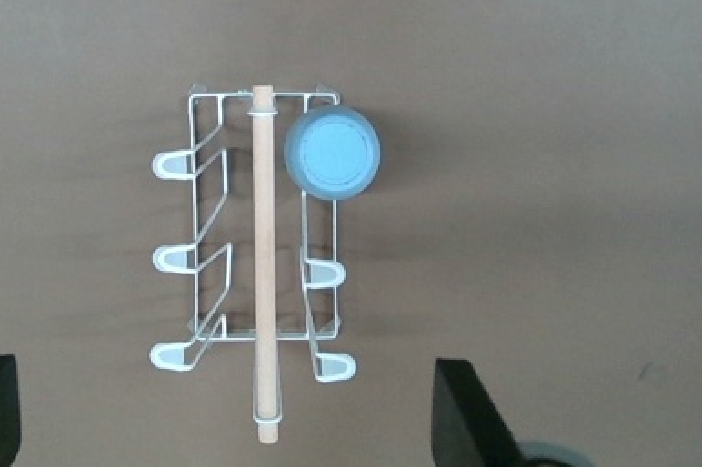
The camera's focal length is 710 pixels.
Query: Along the approach direction, how far is the light-blue cup past the fingertips (cm)? Just the number.
Result: 32.2
Query: right of the claw: the light-blue cup? (yes/no)
Result: Yes
